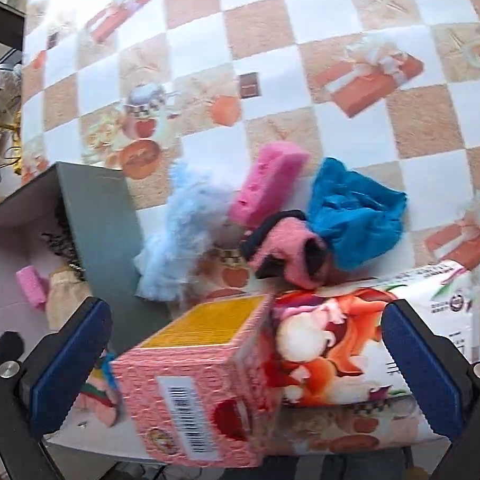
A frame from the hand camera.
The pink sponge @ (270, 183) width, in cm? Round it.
4
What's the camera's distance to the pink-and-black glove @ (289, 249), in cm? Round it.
23
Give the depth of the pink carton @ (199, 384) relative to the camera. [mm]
148
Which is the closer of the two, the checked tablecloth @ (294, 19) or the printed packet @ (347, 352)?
printed packet
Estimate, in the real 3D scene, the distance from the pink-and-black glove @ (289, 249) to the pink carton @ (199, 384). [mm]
113
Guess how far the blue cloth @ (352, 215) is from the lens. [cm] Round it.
21
